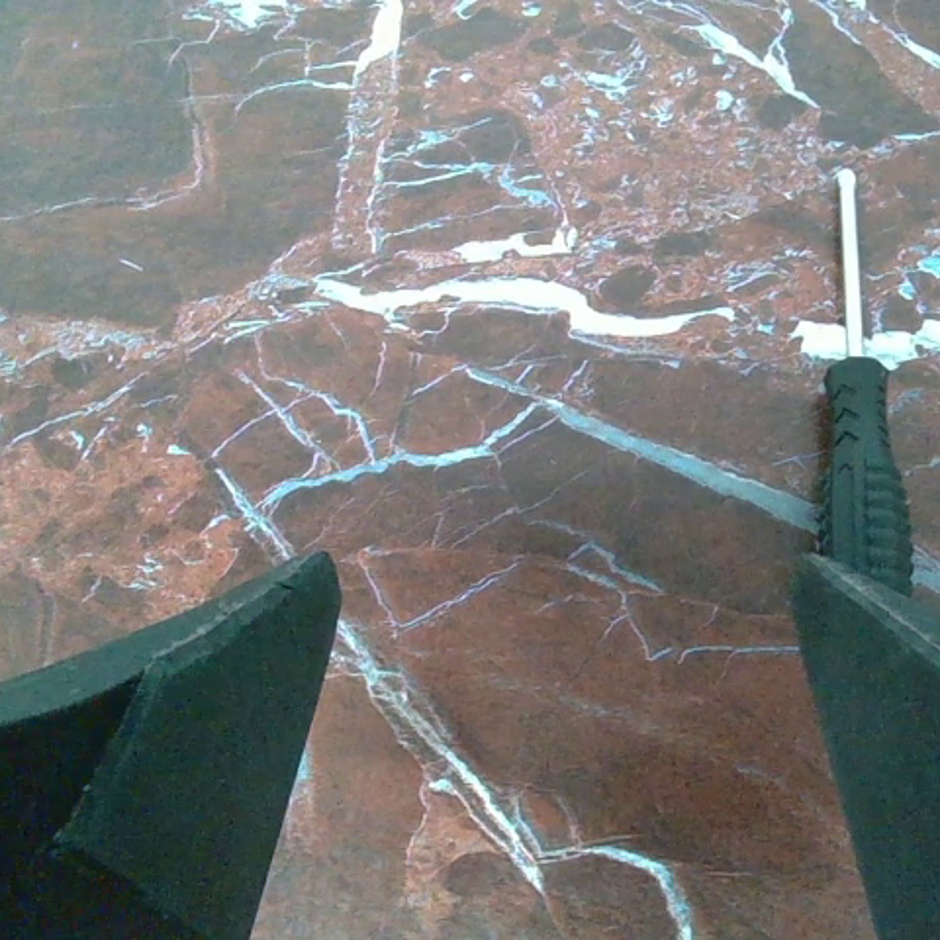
the black-handled screwdriver at (866,527) camera range: 0.177 m
the black-handled screwdriver at (866,527) lateral side: right
